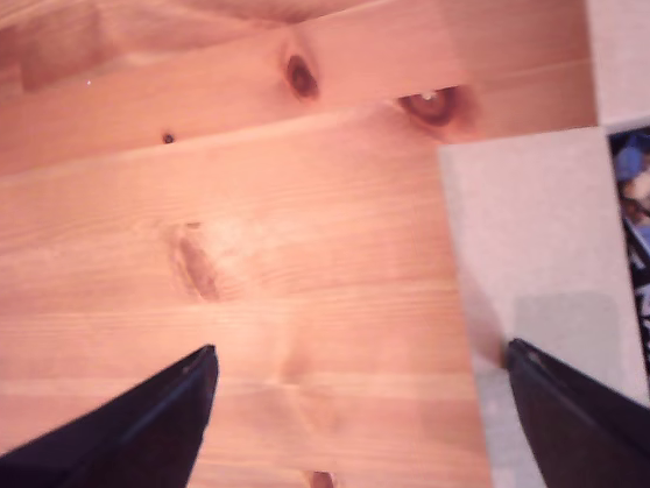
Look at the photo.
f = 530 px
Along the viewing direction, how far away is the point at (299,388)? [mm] 284 millimetres
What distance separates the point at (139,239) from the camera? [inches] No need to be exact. 13 inches
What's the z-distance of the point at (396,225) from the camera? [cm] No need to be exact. 26 centimetres
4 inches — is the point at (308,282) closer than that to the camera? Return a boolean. false
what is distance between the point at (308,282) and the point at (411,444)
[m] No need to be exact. 0.10 metres
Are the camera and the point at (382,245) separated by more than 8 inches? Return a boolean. true
